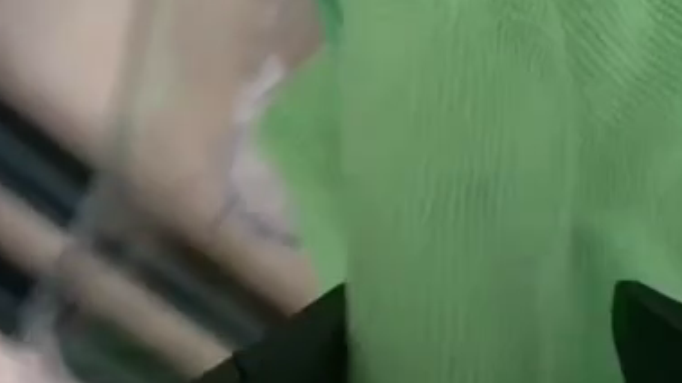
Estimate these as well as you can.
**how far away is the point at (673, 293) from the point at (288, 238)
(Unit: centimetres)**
16

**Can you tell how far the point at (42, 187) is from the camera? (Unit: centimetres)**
23

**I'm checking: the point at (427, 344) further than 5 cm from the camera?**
yes

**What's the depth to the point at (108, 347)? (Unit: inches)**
10

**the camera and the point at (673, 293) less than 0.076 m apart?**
no

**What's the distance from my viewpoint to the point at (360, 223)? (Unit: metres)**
0.09

